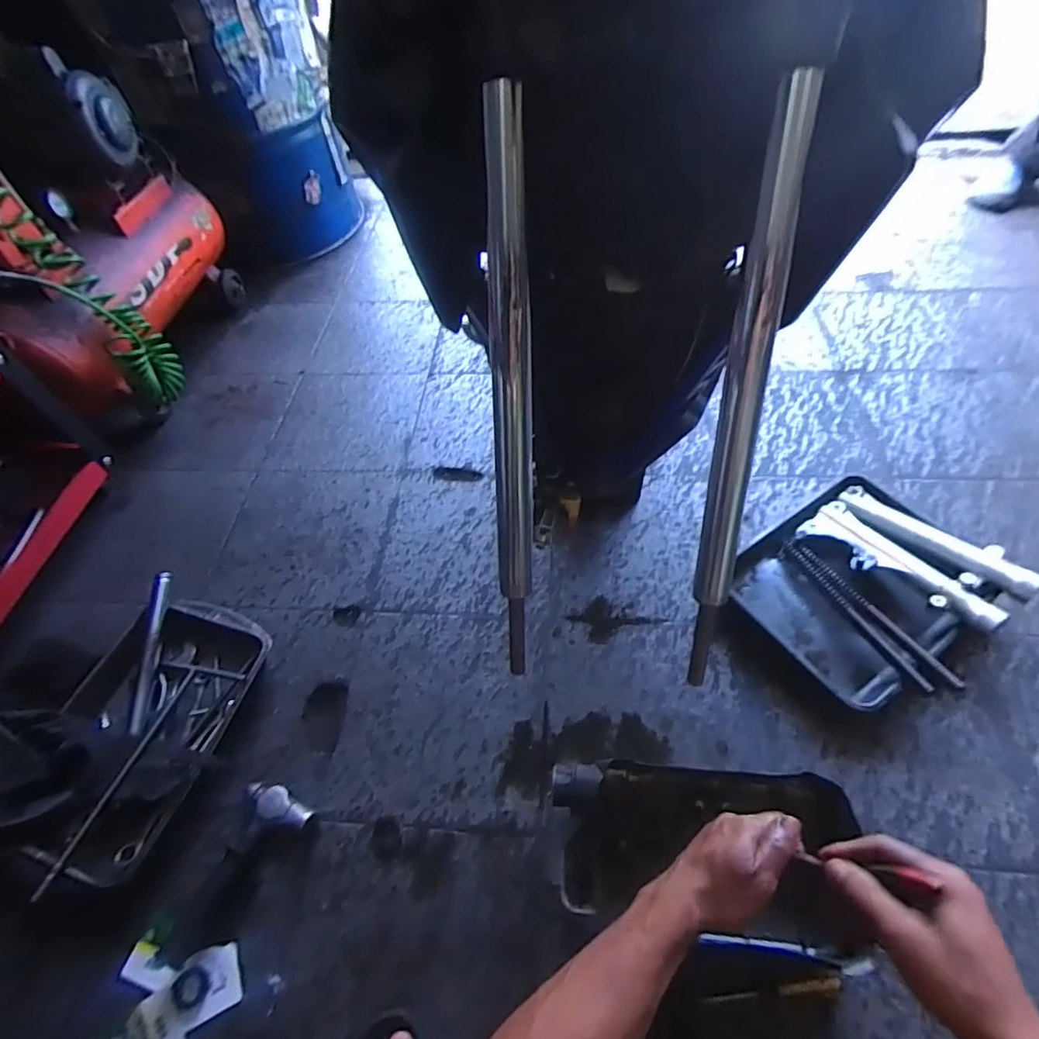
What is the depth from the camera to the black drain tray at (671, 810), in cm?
60.9
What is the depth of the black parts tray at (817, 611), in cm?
79.6
